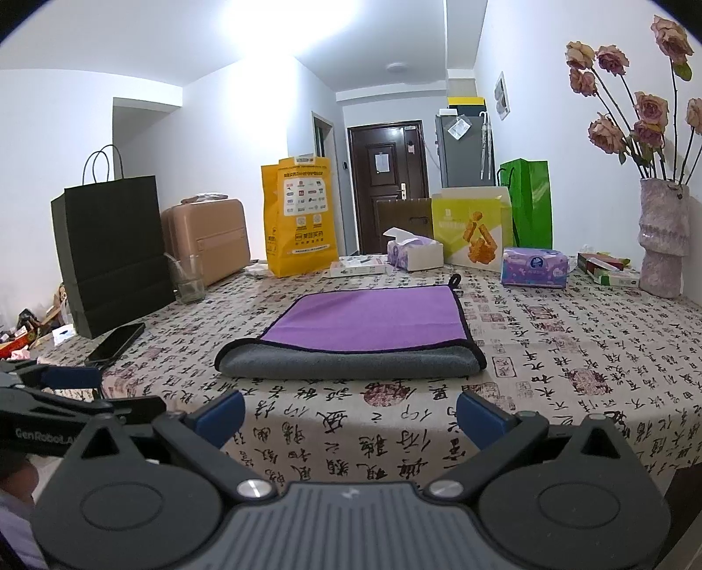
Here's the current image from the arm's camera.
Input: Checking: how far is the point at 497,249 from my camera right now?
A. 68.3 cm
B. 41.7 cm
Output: A.
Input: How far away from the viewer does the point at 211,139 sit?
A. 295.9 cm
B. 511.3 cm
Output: A.
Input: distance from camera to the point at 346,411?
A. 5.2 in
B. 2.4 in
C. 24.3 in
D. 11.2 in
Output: D.
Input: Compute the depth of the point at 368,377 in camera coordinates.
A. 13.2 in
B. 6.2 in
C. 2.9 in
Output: A.
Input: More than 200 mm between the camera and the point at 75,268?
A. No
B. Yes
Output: B.
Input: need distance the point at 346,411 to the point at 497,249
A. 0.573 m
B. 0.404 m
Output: A.
